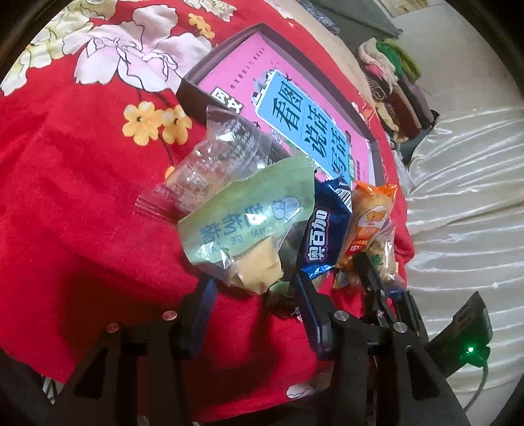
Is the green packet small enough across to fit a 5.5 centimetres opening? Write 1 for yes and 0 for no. 1
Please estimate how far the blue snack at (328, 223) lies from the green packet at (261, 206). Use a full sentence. The direct distance between the blue snack at (328, 223) and the green packet at (261, 206) works out to 4.7 centimetres.
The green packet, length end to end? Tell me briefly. Tip to tip, the green packet measures about 7.2 centimetres.
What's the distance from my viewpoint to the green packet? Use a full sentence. The range from the camera to the green packet is 9.4 centimetres.
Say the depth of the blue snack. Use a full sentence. Seen from the camera, the blue snack lies at a depth of 11.6 centimetres.
